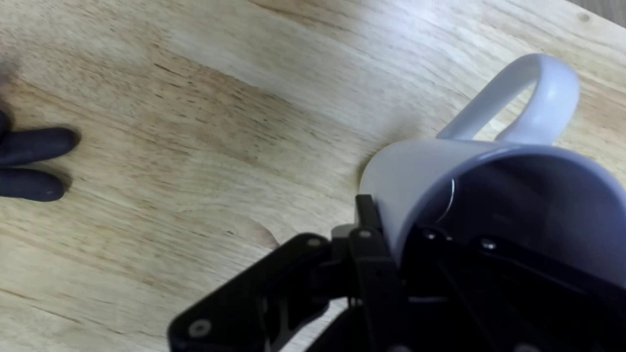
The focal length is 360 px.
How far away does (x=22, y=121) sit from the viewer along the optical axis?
243 mm

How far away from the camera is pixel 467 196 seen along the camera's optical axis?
22.9cm

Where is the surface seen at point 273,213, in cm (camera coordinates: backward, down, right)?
(-25.6, 2.5, -3.0)

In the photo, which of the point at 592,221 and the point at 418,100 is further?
the point at 418,100

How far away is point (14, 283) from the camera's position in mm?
254

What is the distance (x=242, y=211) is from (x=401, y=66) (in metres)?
0.151

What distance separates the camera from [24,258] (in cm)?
25.3

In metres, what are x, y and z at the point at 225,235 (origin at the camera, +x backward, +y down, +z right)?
(-0.257, 0.042, -0.064)

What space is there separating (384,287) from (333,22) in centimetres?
20.3

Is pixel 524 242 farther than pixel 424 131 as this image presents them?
No

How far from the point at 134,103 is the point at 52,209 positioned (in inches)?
3.71

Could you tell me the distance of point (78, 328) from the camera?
0.851 feet

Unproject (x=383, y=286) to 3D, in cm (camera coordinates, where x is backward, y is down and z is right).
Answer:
(-9.3, 2.8, 1.8)

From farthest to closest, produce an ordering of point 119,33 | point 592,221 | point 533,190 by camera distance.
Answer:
point 119,33
point 533,190
point 592,221

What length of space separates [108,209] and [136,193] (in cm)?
2.3

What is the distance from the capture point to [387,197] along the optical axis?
15.5 cm

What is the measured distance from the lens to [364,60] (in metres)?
0.248

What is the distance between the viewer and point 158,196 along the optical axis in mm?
252

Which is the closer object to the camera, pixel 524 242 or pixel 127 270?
pixel 524 242

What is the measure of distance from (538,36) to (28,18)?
345 mm

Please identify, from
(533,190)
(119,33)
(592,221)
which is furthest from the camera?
(119,33)

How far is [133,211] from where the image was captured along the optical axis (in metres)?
0.252

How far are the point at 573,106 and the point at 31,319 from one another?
34.8 centimetres
